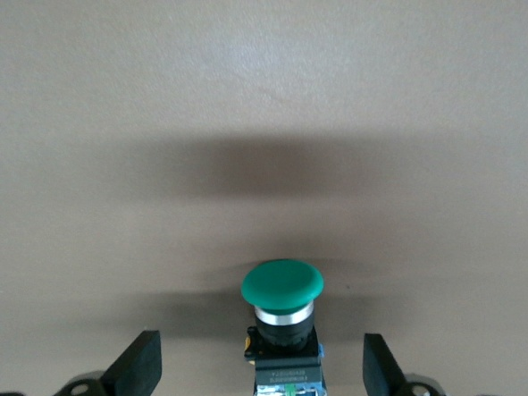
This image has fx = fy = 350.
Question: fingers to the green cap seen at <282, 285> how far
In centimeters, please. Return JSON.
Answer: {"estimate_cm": 2.9}

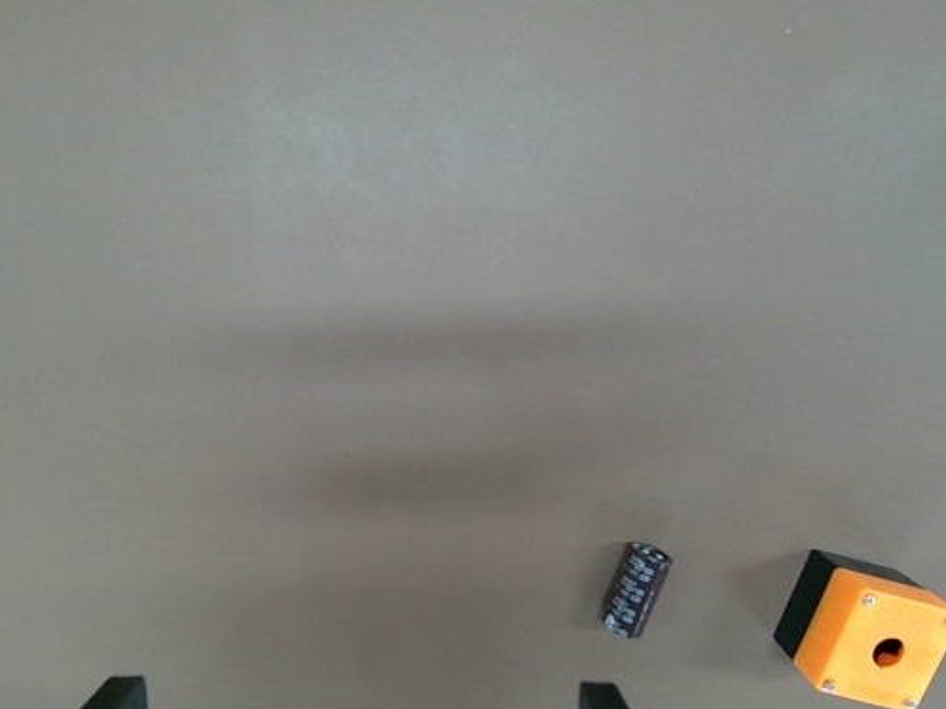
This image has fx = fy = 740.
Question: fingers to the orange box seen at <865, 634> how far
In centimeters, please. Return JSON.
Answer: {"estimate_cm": 43.8}

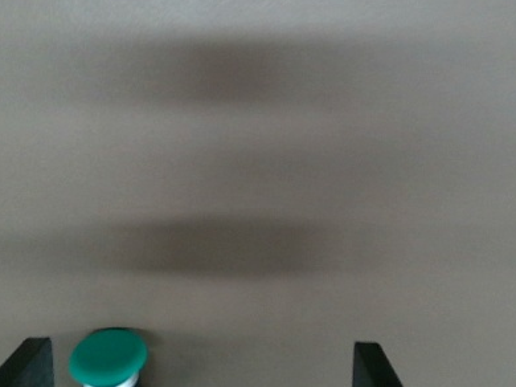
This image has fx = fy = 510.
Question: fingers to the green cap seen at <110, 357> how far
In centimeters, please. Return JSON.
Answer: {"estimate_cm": 11.4}

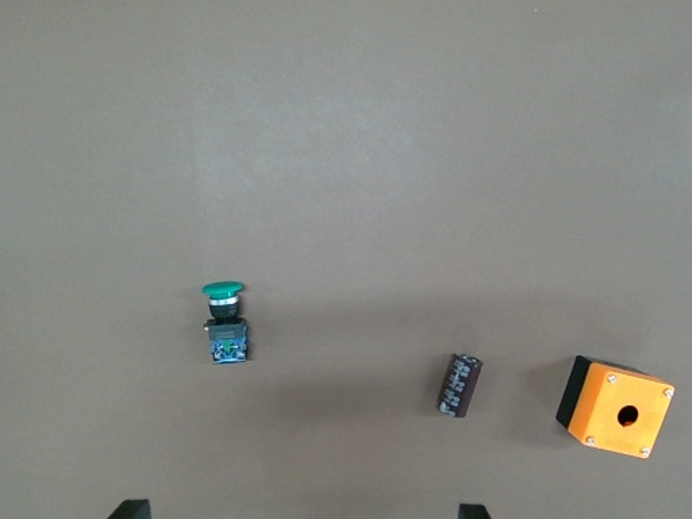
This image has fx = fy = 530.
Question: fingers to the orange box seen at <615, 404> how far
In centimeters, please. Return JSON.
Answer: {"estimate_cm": 43.6}

